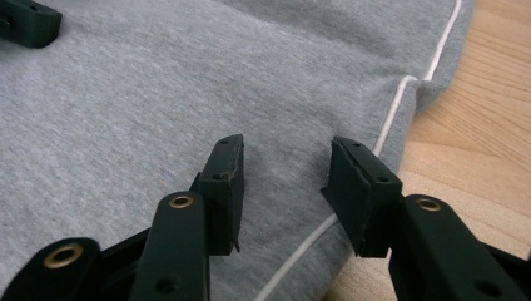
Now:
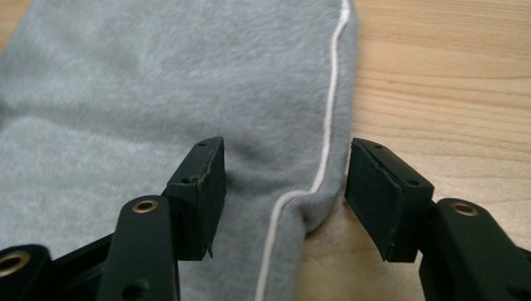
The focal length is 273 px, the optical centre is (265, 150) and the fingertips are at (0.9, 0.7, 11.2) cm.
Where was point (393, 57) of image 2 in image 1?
[496, 25]
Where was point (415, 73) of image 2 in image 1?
[512, 40]
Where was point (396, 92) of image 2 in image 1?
[492, 49]
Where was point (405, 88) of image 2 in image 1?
[501, 49]
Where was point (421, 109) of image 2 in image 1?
[511, 66]
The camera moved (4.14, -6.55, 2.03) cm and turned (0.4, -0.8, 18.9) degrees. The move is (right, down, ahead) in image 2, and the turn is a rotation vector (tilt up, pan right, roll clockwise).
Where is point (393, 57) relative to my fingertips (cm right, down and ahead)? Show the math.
Match in image 1: (496, 25)
Lens distortion: small
With the camera's turn undone = (496, 25) rotated by (-0.4, 0.8, -18.9) degrees = (448, -43)
Parallax in y = -43 − 57 = -100 px
Pixels from centre = -43 − 150 = -193 px
Depth = (focal length × move down − pixels from centre × move ahead) ÷ parallax = (273 × (-6.55) − (-193) × 2.03) ÷ (-100) = (-1788.15 − (-391.79)) ÷ (-100) = -1396.36 ÷ (-100) = 14.0 cm
Right of the camera = (x − centre x) × depth ÷ focal length = (393 − 265) × 14.0 ÷ 273 = 6.6 cm
Down from the camera = (y − centre y) × depth ÷ focal length = (57 − 150) × 14.0 ÷ 273 = -4.8 cm
From the fingertips = (right, down, depth) − fingertips = (6.6, -4.8, 14.0) − (0.9, 0.7, 11.2) = (5.7, -5.5, 2.8) cm
Between the fingers? no
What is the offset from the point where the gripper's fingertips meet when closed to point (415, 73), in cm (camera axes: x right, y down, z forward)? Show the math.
Match in image 1: (512, 40)
Lens distortion: small
With the camera's turn undone = (512, 40) rotated by (-0.4, 0.8, -18.9) degrees = (469, -34)
Parallax in y = -34 − 73 = -107 px
Pixels from centre = -34 − 150 = -184 px
Depth = (focal length × move down − pixels from centre × move ahead) ÷ parallax = (273 × (-6.55) − (-184) × 2.03) ÷ (-107) = (-1788.15 − (-373.52)) ÷ (-107) = -1414.63 ÷ (-107) = 13.2 cm
Right of the camera = (x − centre x) × depth ÷ focal length = (415 − 265) × 13.2 ÷ 273 = 7.3 cm
Down from the camera = (y − centre y) × depth ÷ focal length = (73 − 150) × 13.2 ÷ 273 = -3.7 cm
From the fingertips = (right, down, depth) − fingertips = (7.3, -3.7, 13.2) − (0.9, 0.7, 11.2) = (6.4, -4.4, 2.0) cm
Between the fingers? no
